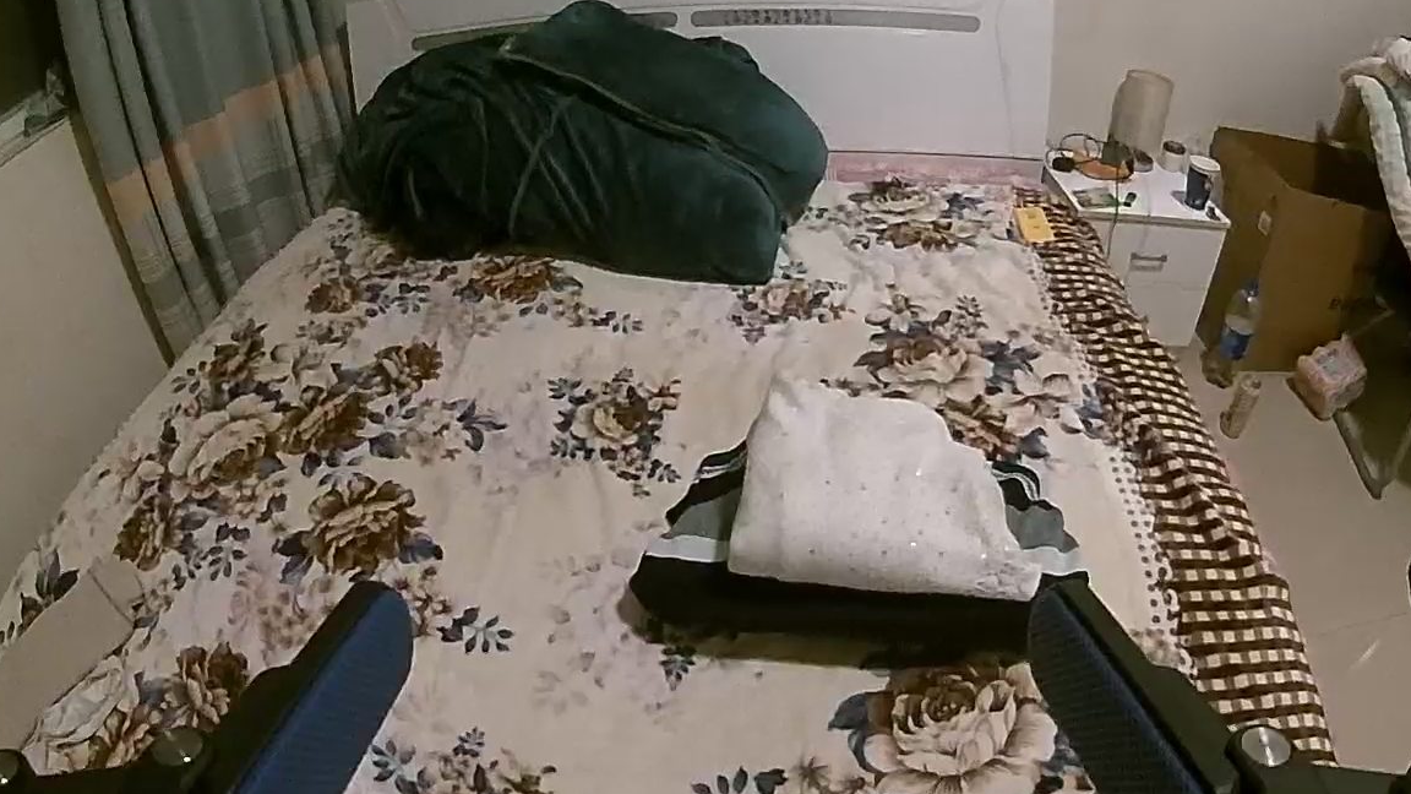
**Which one is closer to the lens, the white garment at pixel (864, 493) or the nightstand, in this image? Answer in a sentence.**
Of the white garment at pixel (864, 493) and the nightstand, nearest the camera position is the white garment.

**I'm curious how wide the white garment at pixel (864, 493) is. Answer in a sentence.**
The width across the white garment at pixel (864, 493) works out to 24 cm.

**Please report the distance between the lens and the dark garment at pixel (604, 139). Answer in a sentence.**
The camera's distance to the dark garment at pixel (604, 139) comes out to 125 cm.

